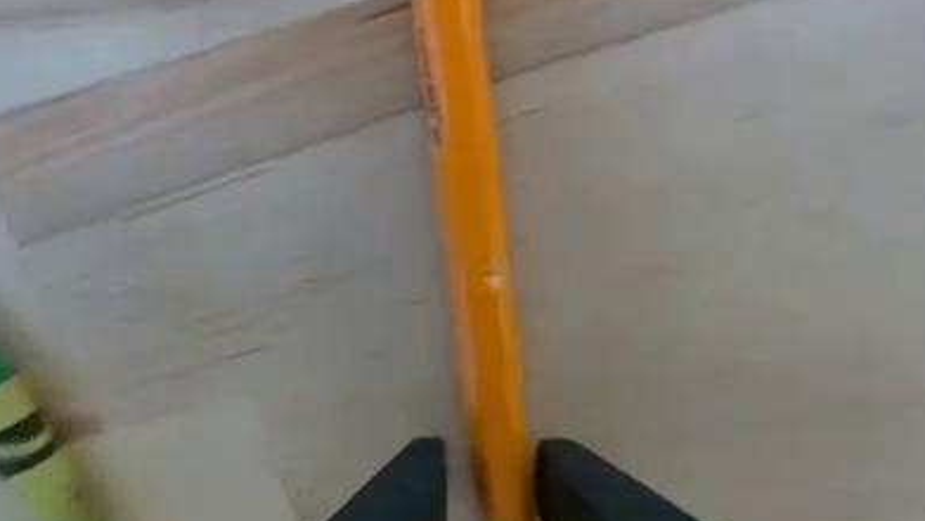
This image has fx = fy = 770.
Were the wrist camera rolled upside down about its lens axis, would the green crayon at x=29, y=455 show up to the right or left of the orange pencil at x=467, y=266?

Right

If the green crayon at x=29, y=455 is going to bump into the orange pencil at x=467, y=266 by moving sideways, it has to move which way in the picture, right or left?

Right

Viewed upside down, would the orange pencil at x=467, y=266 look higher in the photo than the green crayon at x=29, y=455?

No

